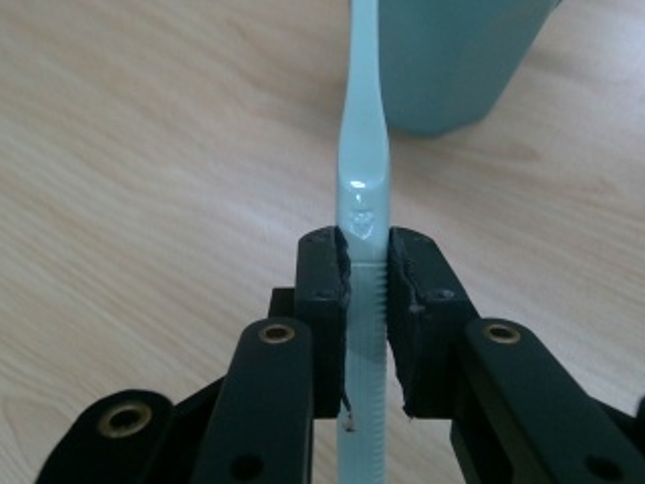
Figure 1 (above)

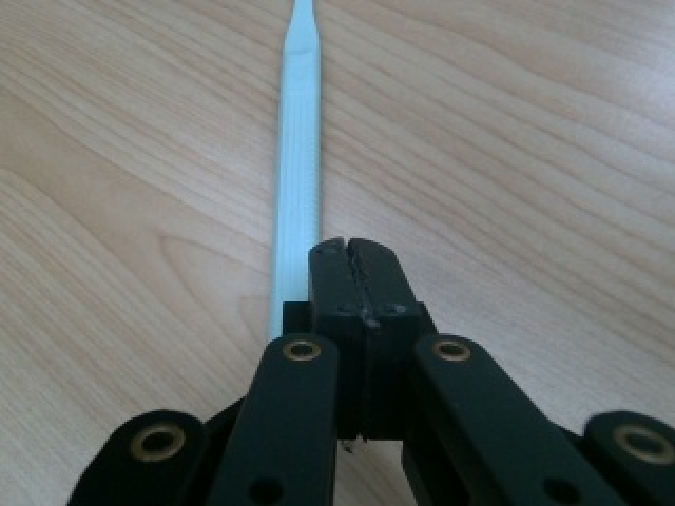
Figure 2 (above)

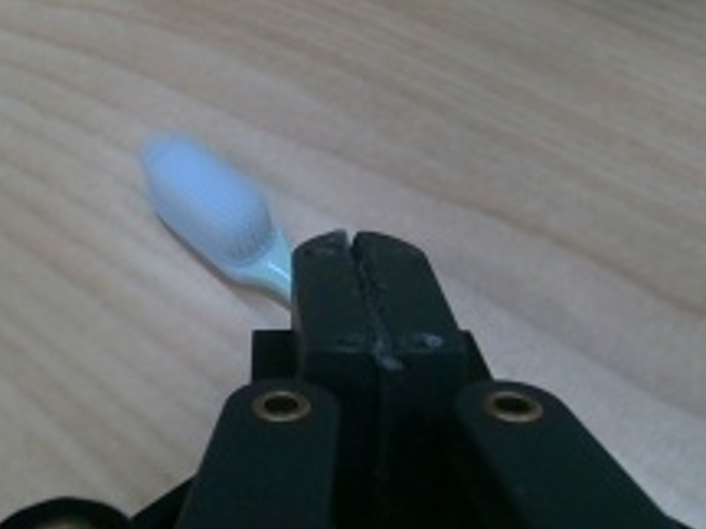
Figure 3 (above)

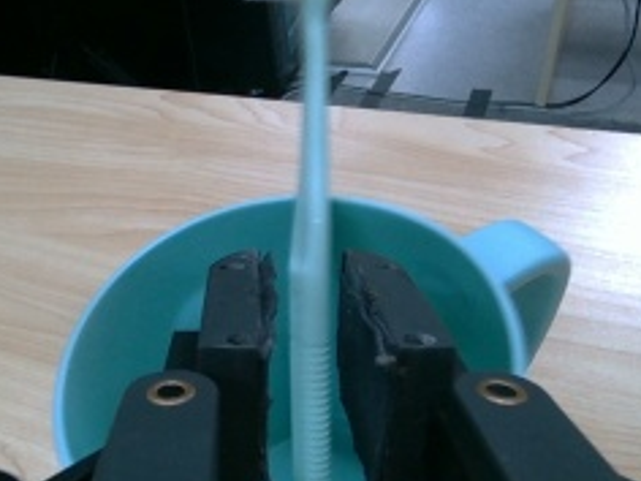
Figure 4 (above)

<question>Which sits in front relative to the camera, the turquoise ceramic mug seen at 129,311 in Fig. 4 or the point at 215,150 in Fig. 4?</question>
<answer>turquoise ceramic mug seen at 129,311 in Fig. 4</answer>
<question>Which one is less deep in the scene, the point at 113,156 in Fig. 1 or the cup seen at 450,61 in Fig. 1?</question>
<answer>cup seen at 450,61 in Fig. 1</answer>
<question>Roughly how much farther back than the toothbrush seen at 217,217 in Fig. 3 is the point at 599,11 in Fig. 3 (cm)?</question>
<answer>2.0</answer>
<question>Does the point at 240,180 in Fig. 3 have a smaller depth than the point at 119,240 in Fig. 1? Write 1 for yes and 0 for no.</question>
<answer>1</answer>
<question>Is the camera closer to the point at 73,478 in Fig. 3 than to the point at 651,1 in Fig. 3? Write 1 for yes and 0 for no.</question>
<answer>1</answer>
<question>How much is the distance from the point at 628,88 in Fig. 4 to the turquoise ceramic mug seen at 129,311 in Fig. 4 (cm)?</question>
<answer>163.3</answer>
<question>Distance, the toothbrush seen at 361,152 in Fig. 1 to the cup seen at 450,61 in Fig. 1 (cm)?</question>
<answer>9.5</answer>
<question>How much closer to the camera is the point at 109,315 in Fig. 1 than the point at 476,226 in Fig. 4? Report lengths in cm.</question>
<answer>7.0</answer>
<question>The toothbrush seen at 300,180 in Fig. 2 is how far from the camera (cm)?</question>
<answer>13.0</answer>
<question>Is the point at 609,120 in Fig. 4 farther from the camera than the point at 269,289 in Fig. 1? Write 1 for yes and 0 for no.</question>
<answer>1</answer>
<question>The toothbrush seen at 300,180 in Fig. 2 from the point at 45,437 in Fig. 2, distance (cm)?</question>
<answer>9.2</answer>
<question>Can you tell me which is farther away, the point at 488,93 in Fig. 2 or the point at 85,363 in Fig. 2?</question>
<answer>point at 488,93 in Fig. 2</answer>
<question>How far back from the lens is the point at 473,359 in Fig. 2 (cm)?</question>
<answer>7.1</answer>
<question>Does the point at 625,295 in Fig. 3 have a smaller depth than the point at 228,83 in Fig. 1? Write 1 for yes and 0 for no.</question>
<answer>1</answer>
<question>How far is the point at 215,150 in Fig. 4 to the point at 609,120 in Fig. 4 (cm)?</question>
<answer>132.7</answer>
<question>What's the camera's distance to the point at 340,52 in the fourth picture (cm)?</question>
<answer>180.9</answer>
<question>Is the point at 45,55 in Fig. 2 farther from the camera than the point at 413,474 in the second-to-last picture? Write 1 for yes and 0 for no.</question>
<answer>1</answer>
